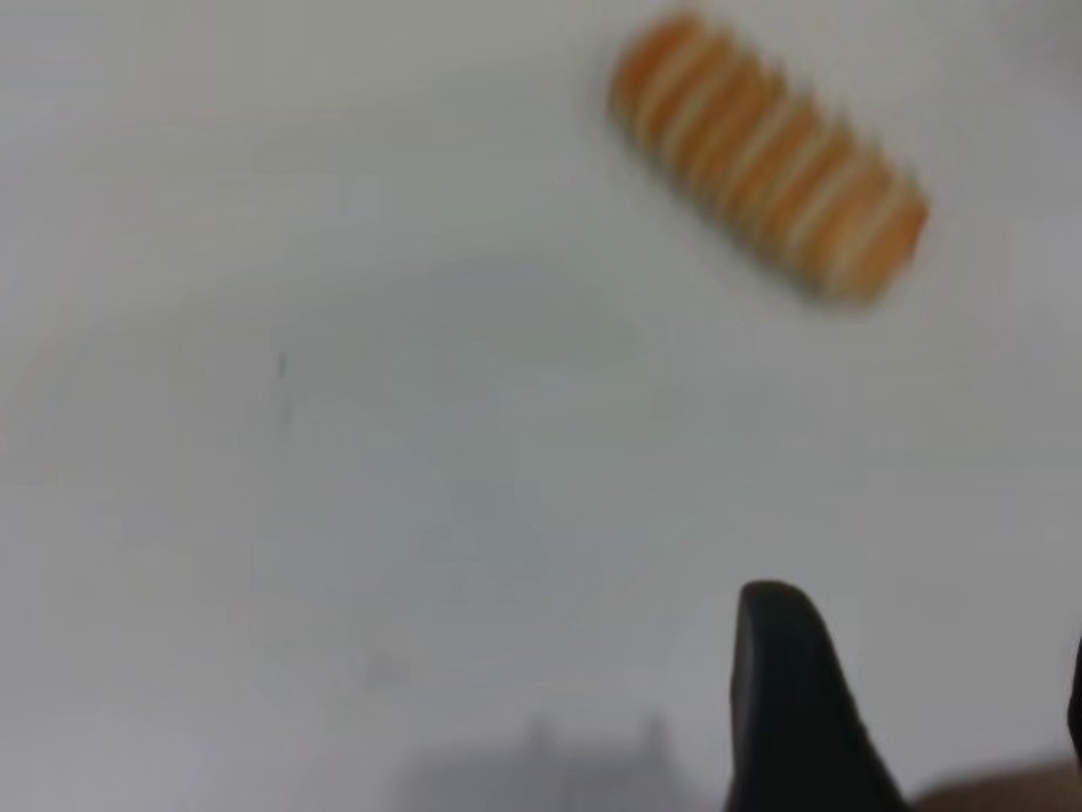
Input: the bread broader than 9.5 cm
A) No
B) Yes
Output: A)
Input: Need depth of the bread from the camera.
A) 39.4 cm
B) 56.9 cm
Output: A)
Input: Estimate the actual length of the bread.
A) 124.4 cm
B) 59.4 cm
C) 28.3 cm
D) 13.5 cm
Output: D)
